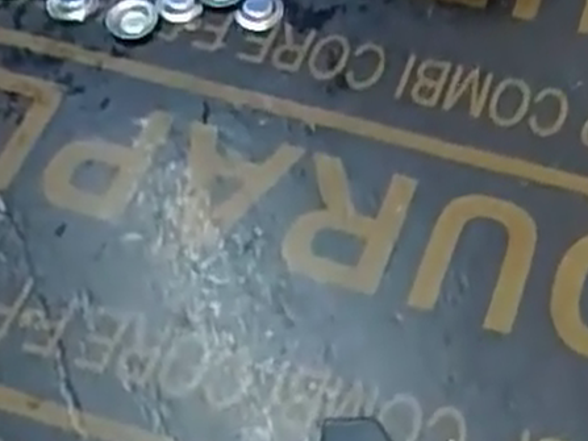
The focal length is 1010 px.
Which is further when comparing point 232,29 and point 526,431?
point 232,29

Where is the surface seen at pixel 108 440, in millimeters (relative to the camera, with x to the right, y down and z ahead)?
(-43, 51, 246)

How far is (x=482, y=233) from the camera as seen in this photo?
0.259 m

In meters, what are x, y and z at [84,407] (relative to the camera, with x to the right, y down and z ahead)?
(-0.049, 0.044, 0.251)

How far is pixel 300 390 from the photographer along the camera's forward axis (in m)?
0.244

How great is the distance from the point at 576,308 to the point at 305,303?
0.222ft

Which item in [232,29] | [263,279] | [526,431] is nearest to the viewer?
[526,431]

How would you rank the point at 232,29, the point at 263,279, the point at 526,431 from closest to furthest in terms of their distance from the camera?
1. the point at 526,431
2. the point at 263,279
3. the point at 232,29

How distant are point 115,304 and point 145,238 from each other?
0.062 feet

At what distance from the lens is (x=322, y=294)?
0.257 meters

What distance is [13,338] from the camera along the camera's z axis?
26.1 cm

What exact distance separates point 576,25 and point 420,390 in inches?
4.76

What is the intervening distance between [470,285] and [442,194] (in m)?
0.028

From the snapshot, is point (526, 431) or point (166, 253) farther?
point (166, 253)

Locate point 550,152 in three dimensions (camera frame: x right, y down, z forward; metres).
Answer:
(0.070, -0.019, 0.270)

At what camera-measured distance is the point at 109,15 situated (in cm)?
30.7

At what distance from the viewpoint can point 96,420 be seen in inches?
9.79

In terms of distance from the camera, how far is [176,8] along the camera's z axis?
30.8 cm

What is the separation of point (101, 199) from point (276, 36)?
6.9 centimetres

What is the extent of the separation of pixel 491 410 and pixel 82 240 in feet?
0.370

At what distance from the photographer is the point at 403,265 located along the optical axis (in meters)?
0.257

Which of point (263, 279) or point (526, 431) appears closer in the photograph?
point (526, 431)

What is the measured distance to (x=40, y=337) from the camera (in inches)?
10.24
